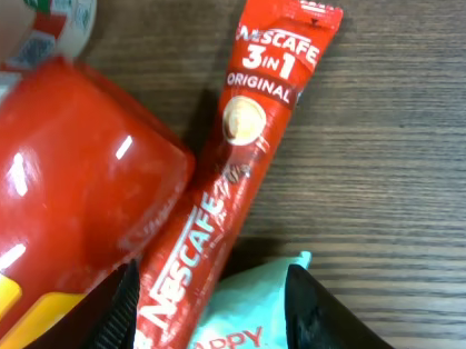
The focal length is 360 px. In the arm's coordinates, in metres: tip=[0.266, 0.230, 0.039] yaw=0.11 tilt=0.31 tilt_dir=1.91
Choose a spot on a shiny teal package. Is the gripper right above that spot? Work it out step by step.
Shiny teal package: pixel (243, 322)
Going straight down, the gripper lands at: (216, 242)
Error right in the image ≈ 0.009 m
Error up in the image ≈ -0.026 m
Image right, in the arm's axes = (cos(yaw), sin(yaw)) = (cos(0.11), sin(0.11)) = (0.994, 0.110)
Image up, in the arm's axes = (-sin(yaw), cos(yaw)) = (-0.110, 0.994)
Move = error right × image right + error up × image up = 0.009 × (0.994, 0.110) + (-0.026) × (-0.110, 0.994) = (0.012, -0.025) m
Target = tip + move = (0.266, 0.230) + (0.012, -0.025) = (0.278, 0.205) m
Distance to move = √(0.012² + (-0.025)²) = 0.028 m
Lined up (within 0.02 m)? 0.028 ≥ 0.02, so no
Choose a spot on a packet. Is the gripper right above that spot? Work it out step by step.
Packet: pixel (287, 28)
Going straight down, the gripper lands at: (216, 242)
Error right in the image ≈ 0.022 m
Error up in the image ≈ 0.072 m
Image right, in the arm's axes = (cos(yaw), sin(yaw)) = (cos(0.11), sin(0.11)) = (0.994, 0.110)
Image up, in the arm's axes = (-sin(yaw), cos(yaw)) = (-0.110, 0.994)
Move = error right × image right + error up × image up = 0.022 × (0.994, 0.110) + 0.072 × (-0.110, 0.994) = (0.014, 0.074) m
Target = tip + move = (0.266, 0.230) + (0.014, 0.074) = (0.280, 0.304) m
Distance to move = √(0.014² + 0.074²) = 0.075 m
Lined up (within 0.02 m)? 0.075 ≥ 0.02, so no
